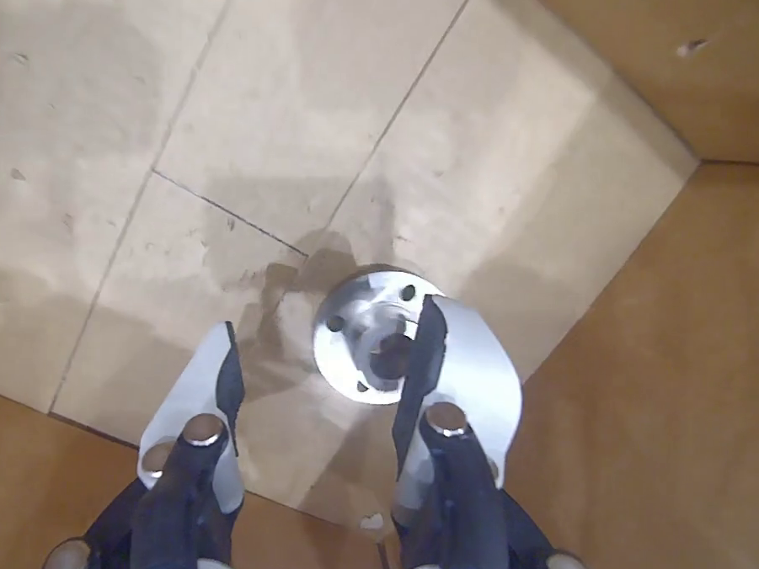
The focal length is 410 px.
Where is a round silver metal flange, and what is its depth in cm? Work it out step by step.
Pixel: (366, 323)
Edges: (342, 394), (392, 270)
Span in pixels = √((392 − 342)² + (394 − 270)²) = 134 px
Physical span ≈ 5.5 cm
Depth = focal length × physical span ÷ span in pixels = 410 × 5.5 ÷ 134 = 16.8 cm
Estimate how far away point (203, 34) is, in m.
0.12
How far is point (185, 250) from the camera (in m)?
0.15
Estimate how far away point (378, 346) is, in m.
0.16
